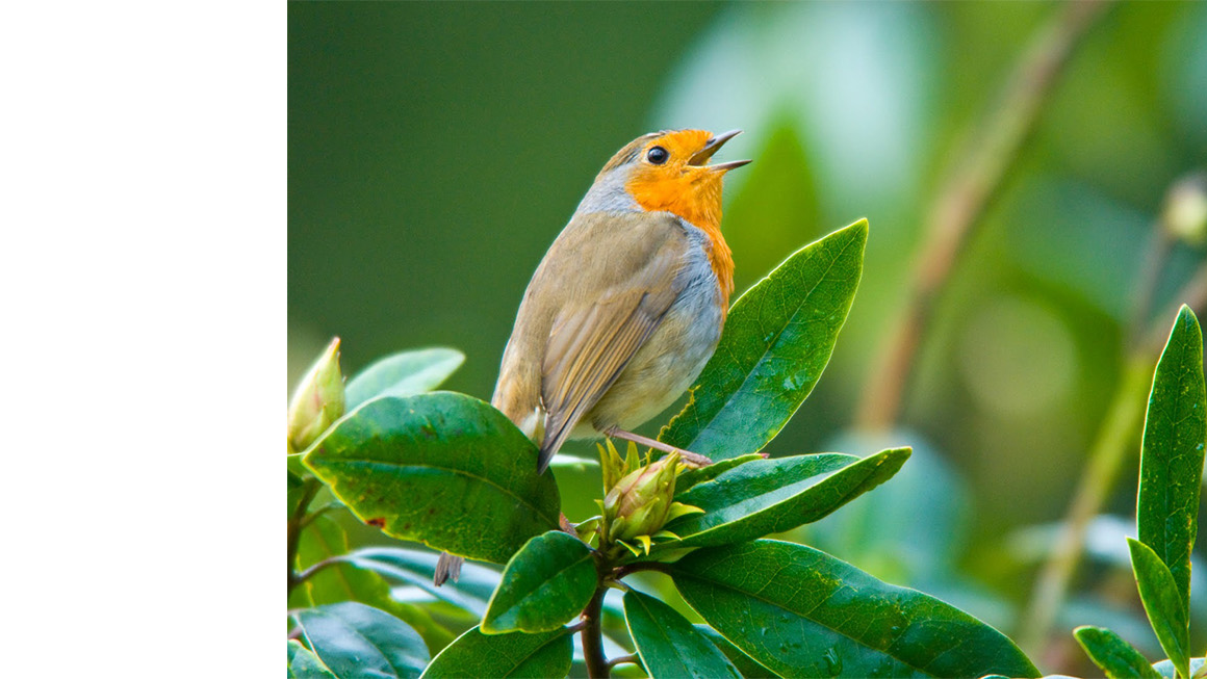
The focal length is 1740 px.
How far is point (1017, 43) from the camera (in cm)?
74.9
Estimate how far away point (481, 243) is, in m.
0.701
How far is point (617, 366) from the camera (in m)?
0.540
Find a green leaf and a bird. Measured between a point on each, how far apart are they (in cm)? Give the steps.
Green leaf: pixel (1173, 450), depth ≈ 48.3 cm
Bird: pixel (625, 298), depth ≈ 55.8 cm
Offset in the image plane ≈ 16.5 cm
Depth offset = 55.8 - 48.3 = 7.5 cm
Distance = √(offset in the image plane² + depth offset²) = √(16.5² + 7.5²) = 18.1 cm
